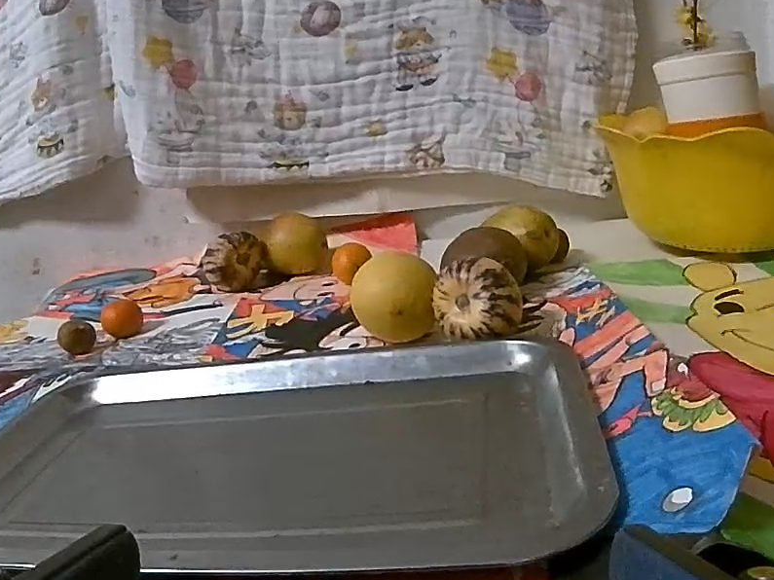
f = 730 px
Q: When the striped brown fruit at <476, 302> is moved to the yellow bowl at <731, 192>, does it go right or left in the photo?
A: Right
Q: With fingers that open to 4 inches, is the striped brown fruit at <476, 302> narrow enough for the gripper to close around it?
A: Yes
Q: Moving the yellow bowl at <731, 192> horizontally to reach the metal tray at <439, 455>: right or left?
A: Left
Q: Tell me whether the yellow bowl at <731, 192> is left or right of the yellow round fruit at <390, 293> in the image.
A: Right
Q: If the robot picked up the metal tray at <439, 455> and carried it to the yellow bowl at <731, 192>, would that object end up farther from the camera or closer to it than where it started?
A: Farther
Q: If the metal tray at <439, 455> were slid to the yellow bowl at <731, 192>, which way would it move in the image, down or up?
A: Up
